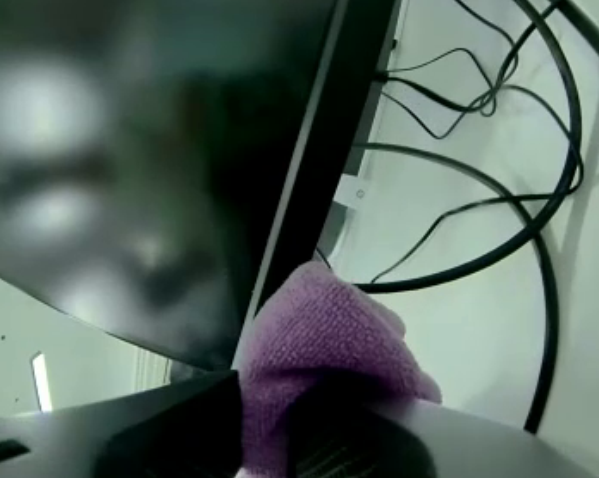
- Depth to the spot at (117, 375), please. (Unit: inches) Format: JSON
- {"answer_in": 140.4}
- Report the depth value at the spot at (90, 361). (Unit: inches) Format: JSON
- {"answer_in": 135.4}
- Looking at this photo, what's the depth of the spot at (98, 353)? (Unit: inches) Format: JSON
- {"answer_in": 135.2}
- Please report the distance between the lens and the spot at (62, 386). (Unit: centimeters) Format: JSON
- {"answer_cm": 296.8}
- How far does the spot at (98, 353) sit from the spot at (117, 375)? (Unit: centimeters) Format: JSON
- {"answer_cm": 53.1}
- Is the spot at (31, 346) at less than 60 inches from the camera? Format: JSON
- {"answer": false}
